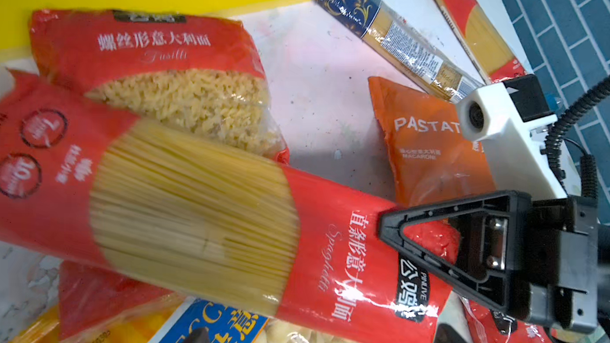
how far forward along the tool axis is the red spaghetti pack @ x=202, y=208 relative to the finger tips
Around 7.7 centimeters to go.
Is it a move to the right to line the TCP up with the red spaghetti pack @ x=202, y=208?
Nope
